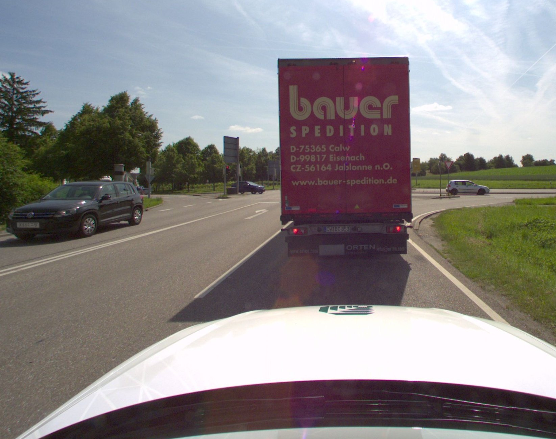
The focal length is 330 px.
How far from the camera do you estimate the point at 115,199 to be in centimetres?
1190

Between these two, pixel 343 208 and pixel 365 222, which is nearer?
pixel 343 208

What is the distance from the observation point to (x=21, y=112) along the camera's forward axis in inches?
2123

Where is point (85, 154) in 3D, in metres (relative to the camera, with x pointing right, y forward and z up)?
(-15.59, 30.53, 5.54)

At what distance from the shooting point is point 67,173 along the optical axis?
3747 centimetres

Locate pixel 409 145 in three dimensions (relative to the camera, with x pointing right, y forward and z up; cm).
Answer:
(264, 609, 145)

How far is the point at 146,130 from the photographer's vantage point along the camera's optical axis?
3404cm

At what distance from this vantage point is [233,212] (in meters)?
17.1

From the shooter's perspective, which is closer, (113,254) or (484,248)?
(484,248)

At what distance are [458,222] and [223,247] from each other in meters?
8.90

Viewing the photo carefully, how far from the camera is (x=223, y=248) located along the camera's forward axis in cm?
822

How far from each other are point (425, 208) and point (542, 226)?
818cm

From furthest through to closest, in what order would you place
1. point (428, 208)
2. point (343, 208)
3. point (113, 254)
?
point (428, 208) > point (113, 254) > point (343, 208)

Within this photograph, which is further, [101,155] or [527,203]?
[101,155]

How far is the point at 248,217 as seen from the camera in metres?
14.8

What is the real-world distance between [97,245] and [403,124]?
7.99 meters

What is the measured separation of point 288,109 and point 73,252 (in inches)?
232

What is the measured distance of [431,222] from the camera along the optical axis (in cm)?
1149

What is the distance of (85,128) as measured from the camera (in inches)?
1201

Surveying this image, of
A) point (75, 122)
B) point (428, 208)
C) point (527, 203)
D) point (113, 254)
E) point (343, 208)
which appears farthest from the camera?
point (75, 122)

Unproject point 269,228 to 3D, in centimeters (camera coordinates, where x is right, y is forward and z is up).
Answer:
(-18, 1119, -26)

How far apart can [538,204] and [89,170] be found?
35365 millimetres

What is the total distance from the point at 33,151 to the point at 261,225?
41.3 m
